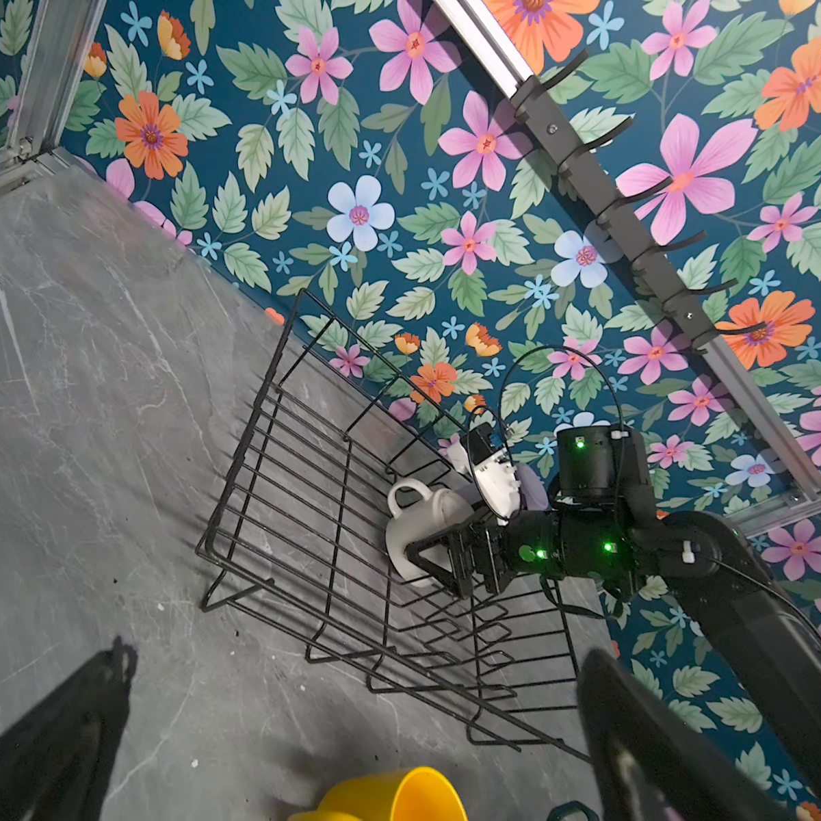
(1) What advance is still needed to bring the fingertips level with the white mug at (x=410, y=529)?
Solution: Counting only the direction the gripper points, the white mug at (x=410, y=529) is ahead of the jaw tips by 0.345 meters.
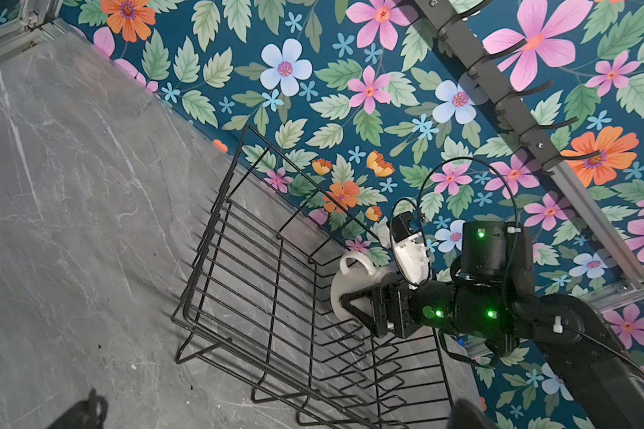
(2) What advance is still needed to bring the fingertips level with the mug at (x=342, y=288)?
Solution: Counting only the direction the gripper points, the mug at (x=342, y=288) is ahead of the jaw tips by 0.350 meters.
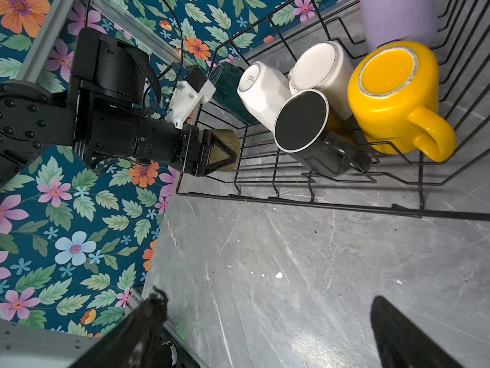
(3) What advance is still needed to bring the fingertips level with the dark green mug?
Solution: Counting only the direction the gripper points, the dark green mug is ahead of the jaw tips by 0.383 meters.
